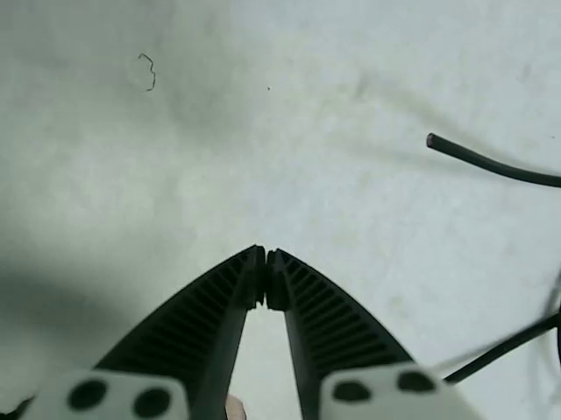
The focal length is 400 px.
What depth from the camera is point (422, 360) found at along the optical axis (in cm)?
20.8

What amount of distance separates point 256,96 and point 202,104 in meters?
0.022

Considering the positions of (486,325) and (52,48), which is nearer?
(52,48)

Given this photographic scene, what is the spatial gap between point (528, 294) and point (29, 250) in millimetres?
238

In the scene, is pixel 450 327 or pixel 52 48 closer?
pixel 52 48

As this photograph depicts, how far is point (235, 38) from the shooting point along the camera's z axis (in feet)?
0.519

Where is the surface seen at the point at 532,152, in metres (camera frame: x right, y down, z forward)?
(0.112, -0.022, 0.174)

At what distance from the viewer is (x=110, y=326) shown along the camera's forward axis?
0.198 meters

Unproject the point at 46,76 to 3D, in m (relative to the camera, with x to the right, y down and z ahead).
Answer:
(-0.091, -0.051, 0.160)

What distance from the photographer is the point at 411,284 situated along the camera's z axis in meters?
0.193

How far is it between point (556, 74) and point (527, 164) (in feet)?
0.127

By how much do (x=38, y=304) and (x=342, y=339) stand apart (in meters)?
0.166

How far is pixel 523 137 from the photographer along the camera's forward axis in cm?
17.2

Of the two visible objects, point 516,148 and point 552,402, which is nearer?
point 516,148

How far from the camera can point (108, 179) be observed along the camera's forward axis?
0.173 metres

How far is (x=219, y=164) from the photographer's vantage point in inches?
6.77

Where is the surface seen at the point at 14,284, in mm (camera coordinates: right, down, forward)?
(-123, 38, 188)

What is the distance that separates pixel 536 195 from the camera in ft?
0.591

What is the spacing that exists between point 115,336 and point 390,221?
14.6 centimetres

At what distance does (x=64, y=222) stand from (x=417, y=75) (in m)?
0.166

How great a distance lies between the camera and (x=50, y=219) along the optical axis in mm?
179
